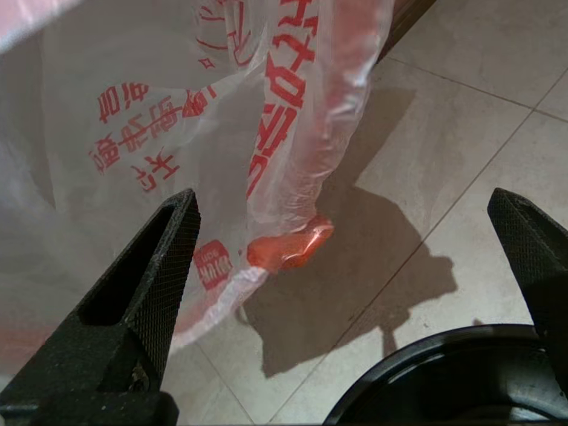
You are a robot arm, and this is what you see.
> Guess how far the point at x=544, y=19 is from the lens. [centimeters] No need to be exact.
67 cm
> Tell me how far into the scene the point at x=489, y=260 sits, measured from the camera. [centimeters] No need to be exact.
50 cm
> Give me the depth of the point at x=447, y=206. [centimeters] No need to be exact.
57 cm
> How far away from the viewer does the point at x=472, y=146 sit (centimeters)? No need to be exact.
60 cm
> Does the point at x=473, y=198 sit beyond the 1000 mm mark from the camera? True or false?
False
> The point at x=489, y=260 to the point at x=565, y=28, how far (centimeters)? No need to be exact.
46 cm
